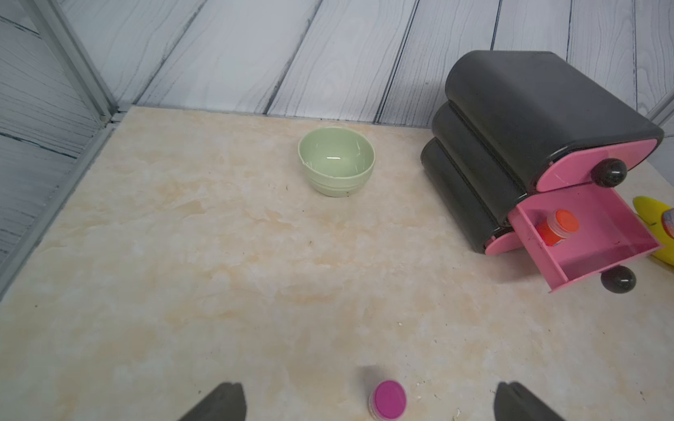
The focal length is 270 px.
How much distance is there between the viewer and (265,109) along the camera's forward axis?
551mm

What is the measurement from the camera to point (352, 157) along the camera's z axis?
43.1cm

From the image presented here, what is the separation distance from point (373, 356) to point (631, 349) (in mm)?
337

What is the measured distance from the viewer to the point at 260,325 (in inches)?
11.77

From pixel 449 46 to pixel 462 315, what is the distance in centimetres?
42.0

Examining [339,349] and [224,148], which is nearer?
[339,349]

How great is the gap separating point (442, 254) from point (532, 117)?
0.186 meters

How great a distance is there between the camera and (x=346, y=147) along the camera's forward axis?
0.434 meters

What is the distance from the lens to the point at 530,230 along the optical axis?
289 millimetres

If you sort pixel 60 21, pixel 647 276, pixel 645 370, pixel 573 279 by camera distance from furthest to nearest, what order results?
pixel 60 21
pixel 647 276
pixel 645 370
pixel 573 279

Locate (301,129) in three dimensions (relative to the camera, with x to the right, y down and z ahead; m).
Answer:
(-0.061, -0.136, 0.518)

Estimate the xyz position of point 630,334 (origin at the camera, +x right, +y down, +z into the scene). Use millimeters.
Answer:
(388, 152, 314)

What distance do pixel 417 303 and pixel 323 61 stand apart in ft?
1.327

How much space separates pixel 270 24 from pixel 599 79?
2.086 ft

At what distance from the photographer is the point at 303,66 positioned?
1.630ft

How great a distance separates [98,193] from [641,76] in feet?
3.199

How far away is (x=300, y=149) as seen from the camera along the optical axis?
15.66 inches

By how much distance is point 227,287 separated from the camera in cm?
32.4

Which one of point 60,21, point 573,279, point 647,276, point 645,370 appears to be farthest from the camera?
point 60,21

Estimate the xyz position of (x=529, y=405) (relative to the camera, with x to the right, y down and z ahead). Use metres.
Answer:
(0.055, 0.052, 0.069)

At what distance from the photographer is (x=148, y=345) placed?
282 mm

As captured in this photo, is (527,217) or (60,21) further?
(60,21)

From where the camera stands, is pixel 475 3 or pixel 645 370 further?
pixel 475 3
